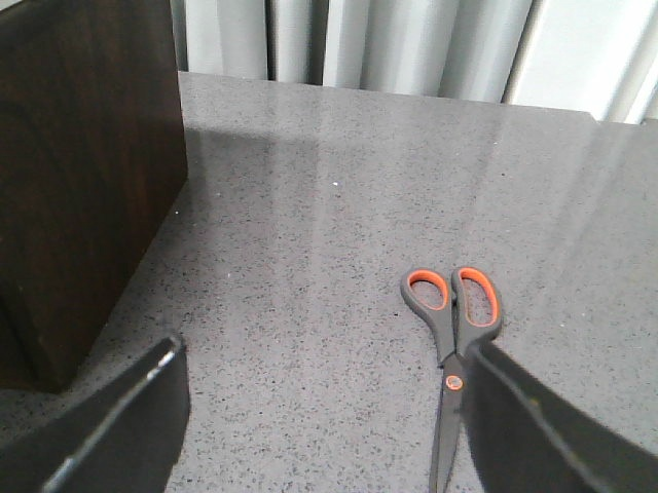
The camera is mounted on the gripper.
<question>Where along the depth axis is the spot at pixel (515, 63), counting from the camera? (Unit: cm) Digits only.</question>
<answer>68.0</answer>
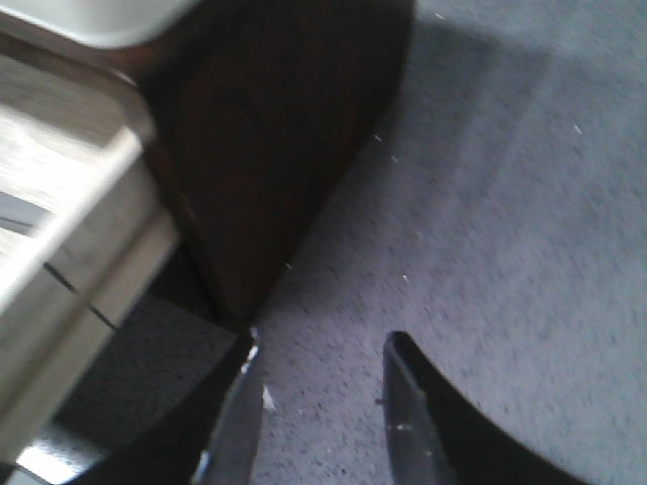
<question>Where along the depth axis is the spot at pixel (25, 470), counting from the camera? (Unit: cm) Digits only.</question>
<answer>27.2</answer>
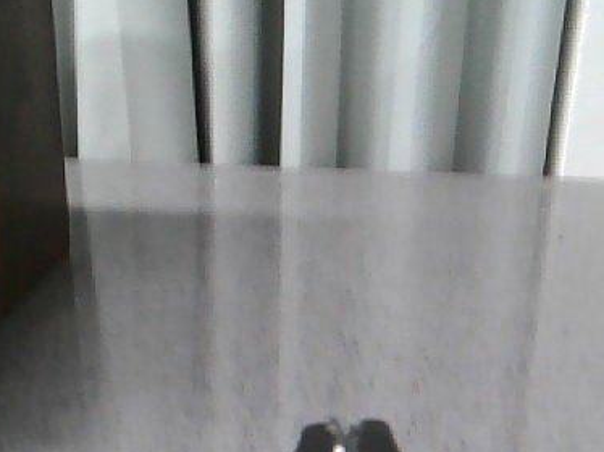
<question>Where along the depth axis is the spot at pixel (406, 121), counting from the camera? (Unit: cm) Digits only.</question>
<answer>73.5</answer>
